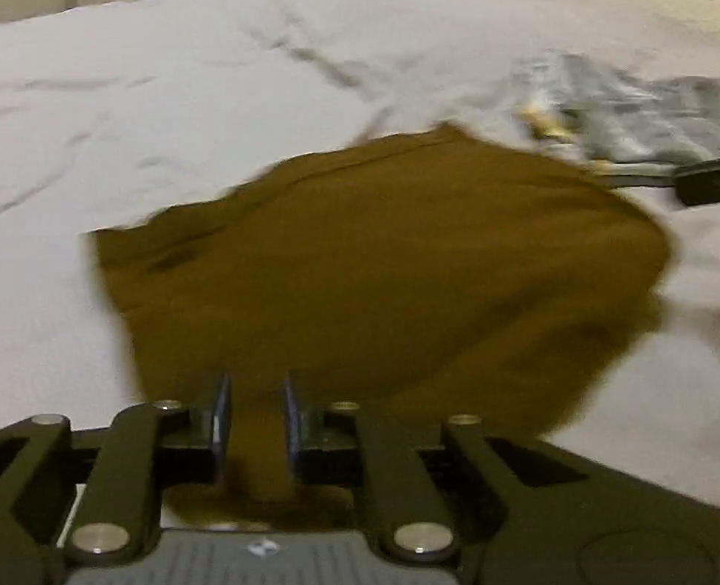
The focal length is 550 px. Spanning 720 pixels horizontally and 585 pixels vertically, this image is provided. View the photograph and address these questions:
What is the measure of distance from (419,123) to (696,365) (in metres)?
0.370

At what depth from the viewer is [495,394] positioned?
0.703ft

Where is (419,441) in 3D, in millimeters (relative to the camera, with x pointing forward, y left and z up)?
(96, -11, -26)

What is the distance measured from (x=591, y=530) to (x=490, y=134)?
0.508 metres

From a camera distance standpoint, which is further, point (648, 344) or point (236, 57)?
point (236, 57)

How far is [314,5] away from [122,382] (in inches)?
31.53

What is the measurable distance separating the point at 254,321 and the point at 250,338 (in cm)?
1.1

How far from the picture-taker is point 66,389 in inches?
8.24

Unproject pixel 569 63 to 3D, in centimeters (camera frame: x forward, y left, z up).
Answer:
(58.3, -26.0, 26.4)

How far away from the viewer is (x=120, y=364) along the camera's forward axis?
0.224m

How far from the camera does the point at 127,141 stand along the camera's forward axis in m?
0.441

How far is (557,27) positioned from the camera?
80.3 cm

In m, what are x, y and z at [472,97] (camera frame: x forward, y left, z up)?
(0.587, -0.132, 0.216)

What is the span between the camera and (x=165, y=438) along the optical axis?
0.307 ft

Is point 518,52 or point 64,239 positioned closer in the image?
point 64,239

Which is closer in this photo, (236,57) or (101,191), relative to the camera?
(101,191)

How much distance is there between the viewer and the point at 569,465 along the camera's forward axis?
82 millimetres

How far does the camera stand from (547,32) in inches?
30.10

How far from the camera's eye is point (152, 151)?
1.402 feet

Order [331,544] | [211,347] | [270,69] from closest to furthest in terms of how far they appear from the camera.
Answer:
[331,544], [211,347], [270,69]

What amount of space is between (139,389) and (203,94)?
0.432m

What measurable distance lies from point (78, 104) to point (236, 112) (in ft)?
0.585

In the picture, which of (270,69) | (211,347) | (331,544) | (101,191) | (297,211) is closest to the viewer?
(331,544)
